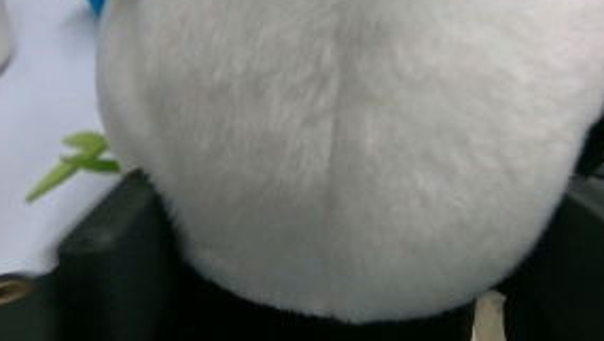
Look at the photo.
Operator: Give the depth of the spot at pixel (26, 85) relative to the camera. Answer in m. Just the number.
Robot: 0.289
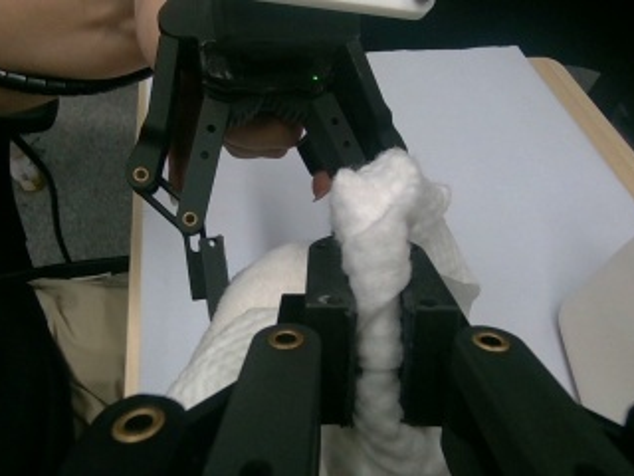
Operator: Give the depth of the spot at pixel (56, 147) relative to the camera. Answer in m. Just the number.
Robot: 1.296
